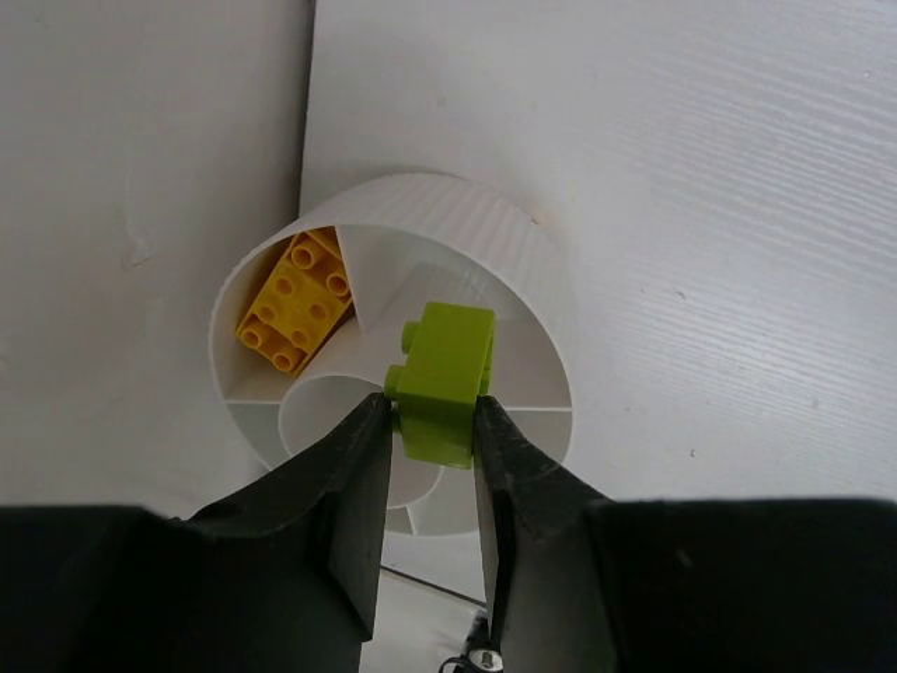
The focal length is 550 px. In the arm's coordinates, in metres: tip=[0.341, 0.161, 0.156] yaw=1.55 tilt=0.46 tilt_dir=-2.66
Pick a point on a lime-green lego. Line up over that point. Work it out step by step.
Lime-green lego: pixel (435, 391)
Spot straight below the gripper: (431, 404)
Offset right in the picture ≈ 0.005 m
Offset up in the picture ≈ 0.013 m
Picture right, in the arm's axes = (cos(yaw), sin(yaw)) = (cos(1.55), sin(1.55)) = (0.021, 1.000)
Picture up, in the arm's axes = (-sin(yaw), cos(yaw)) = (-1.000, 0.021)
Move = offset right × picture right + offset up × picture up = 0.005 × (0.021, 1.000) + 0.013 × (-1.000, 0.021) = (-0.013, 0.005) m
New position = tip + move = (0.341, 0.161) + (-0.013, 0.005) = (0.328, 0.166) m
Length of the move = √((-0.013)² + 0.005²) = 0.014 m
Lined up to begin with (within 0.02 m)? 0.014 < 0.02, so yes
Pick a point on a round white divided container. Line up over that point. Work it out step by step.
Round white divided container: pixel (425, 227)
Spot straight below the gripper: (431, 404)
Offset right in the picture ≈ -0.021 m
Offset up in the picture ≈ 0.029 m
Picture right, in the arm's axes = (cos(yaw), sin(yaw)) = (cos(1.55), sin(1.55)) = (0.021, 1.000)
Picture up, in the arm's axes = (-sin(yaw), cos(yaw)) = (-1.000, 0.021)
Move = offset right × picture right + offset up × picture up = -0.021 × (0.021, 1.000) + 0.029 × (-1.000, 0.021) = (-0.029, -0.020) m
New position = tip + move = (0.341, 0.161) + (-0.029, -0.020) = (0.312, 0.141) m
Length of the move = √((-0.029)² + (-0.020)²) = 0.035 m
Lined up to begin with (within 0.02 m)? 0.035 ≥ 0.02, so no
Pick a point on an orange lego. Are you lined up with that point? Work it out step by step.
Orange lego: pixel (303, 300)
Spot straight below the gripper: (431, 404)
Offset right in the picture ≈ -0.074 m
Offset up in the picture ≈ -0.005 m, after correcting for the viewing angle (in raw pixels, the point is above the landing spot)
Picture right, in the arm's axes = (cos(yaw), sin(yaw)) = (cos(1.55), sin(1.55)) = (0.021, 1.000)
Picture up, in the arm's axes = (-sin(yaw), cos(yaw)) = (-1.000, 0.021)
Move = offset right × picture right + offset up × picture up = -0.074 × (0.021, 1.000) + (-0.005) × (-1.000, 0.021) = (0.003, -0.074) m
New position = tip + move = (0.341, 0.161) + (0.003, -0.074) = (0.344, 0.087) m
Length of the move = √(0.003² + (-0.074)²) = 0.074 m
Lined up (within 0.02 m)? 0.074 ≥ 0.02, so no
